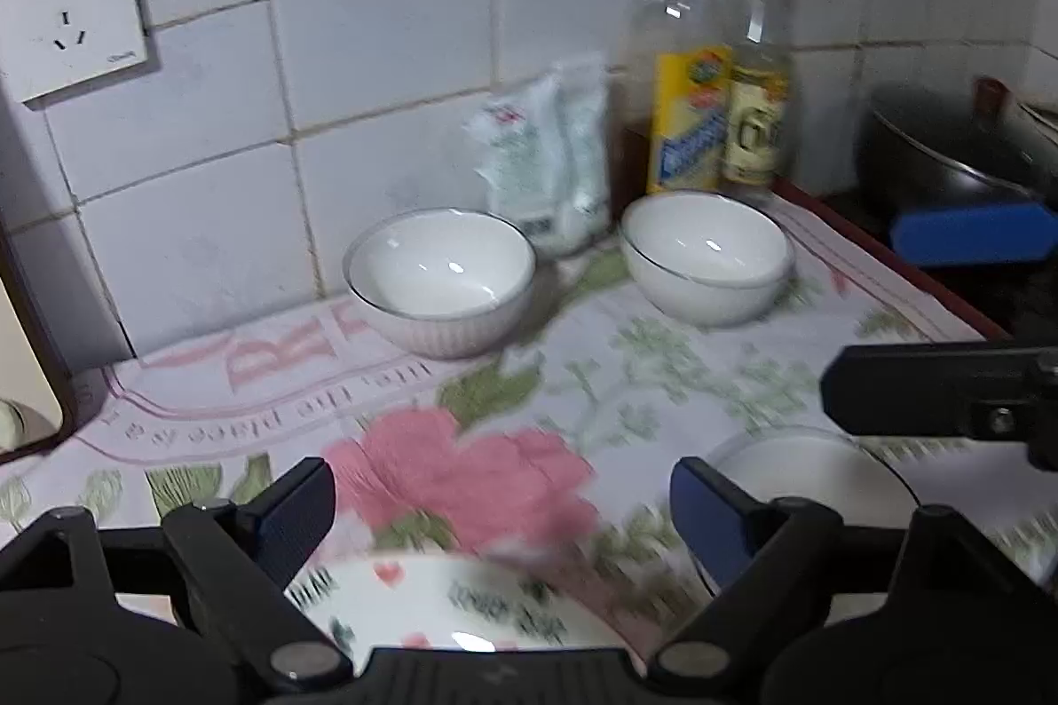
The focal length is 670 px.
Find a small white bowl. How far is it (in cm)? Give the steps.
Location: (438, 281)
Opposite edges: (343, 268), (529, 296)
Apparent span = √((529 - 343)² + (296 - 268)²) = 188 px
True span ≈ 11.9 cm
Depth = focal length · true span / apparent span = 670 · 11.9 / 188 = 42.4 cm
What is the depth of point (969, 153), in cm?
45.1
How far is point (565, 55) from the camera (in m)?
0.465
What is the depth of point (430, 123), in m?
0.450
